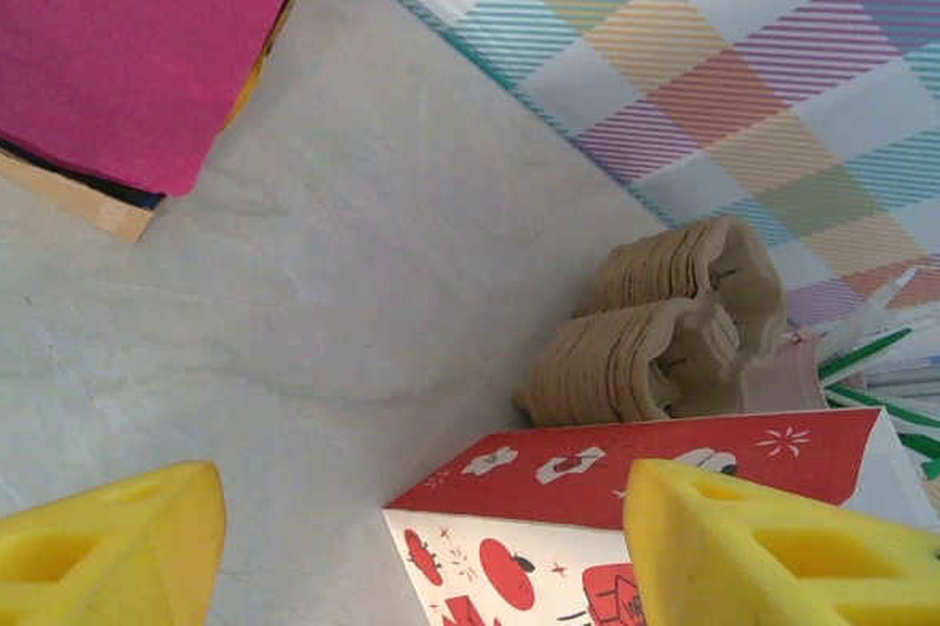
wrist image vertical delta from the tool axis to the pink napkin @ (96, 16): Up: 4 centimeters
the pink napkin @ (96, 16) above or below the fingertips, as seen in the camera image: Above
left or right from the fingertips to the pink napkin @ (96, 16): Left
